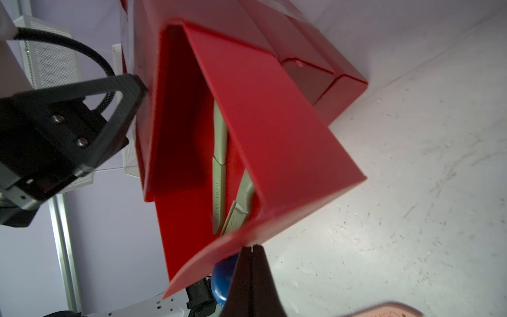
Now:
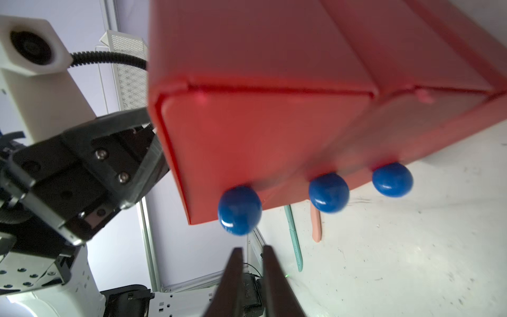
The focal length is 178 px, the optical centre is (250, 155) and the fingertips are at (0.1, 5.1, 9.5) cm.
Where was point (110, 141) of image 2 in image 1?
[67, 109]
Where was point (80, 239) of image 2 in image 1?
[34, 199]
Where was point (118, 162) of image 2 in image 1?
[76, 128]
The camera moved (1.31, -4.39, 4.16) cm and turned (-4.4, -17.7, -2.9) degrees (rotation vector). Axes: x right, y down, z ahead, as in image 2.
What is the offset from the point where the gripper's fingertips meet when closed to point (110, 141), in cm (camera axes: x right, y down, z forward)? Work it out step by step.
Match in image 1: (67, 109)
Lens distortion: small
Corrected for the turn = (67, 109) rotated by (4.4, 17.7, 2.9) degrees = (155, 99)
Parallax in x = 155 - 110 = 45 px
Pixels from centre = 155 - 250 = -95 px
Depth = (focal length * move right - pixels from centre * move ahead) / parallax = (178 * 1.31 - (-95) * 4.16) / 45 = (233.18 - (-395.2)) / 45 = 628.38 / 45 = 14.0 cm
Right of the camera = (x - centre x) * depth / focal length = (110 - 250) * 14.0 / 178 = -11.0 cm
Down from the camera = (y - centre y) * depth / focal length = (141 - 155) * 14.0 / 178 = -1.1 cm
Offset = (right, down, depth) - fingertips = (-11.0, -1.1, 14.0) - (0.1, 5.1, 9.5) = (-11.1, -6.2, 4.5) cm
Between the fingers? no
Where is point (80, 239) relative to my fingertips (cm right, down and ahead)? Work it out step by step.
Match in image 1: (34, 199)
Lens distortion: small
Corrected for the turn = (34, 199) rotated by (4.4, 17.7, 2.9) degrees = (136, 169)
Parallax in y = 169 - 239 = -70 px
Pixels from centre = 169 - 155 = 14 px
Depth = (focal length * move down - pixels from centre * move ahead) / parallax = (178 * (-4.39) - 14 * 4.16) / (-70) = (-781.42 - 58.24) / (-70) = -839.66 / (-70) = 12.0 cm
Right of the camera: about -11.5 cm
Down from the camera: about 5.3 cm
Offset = (right, down, depth) - fingertips = (-11.5, 5.3, 12.0) - (0.1, 5.1, 9.5) = (-11.6, 0.2, 2.5) cm
Between the fingers? no
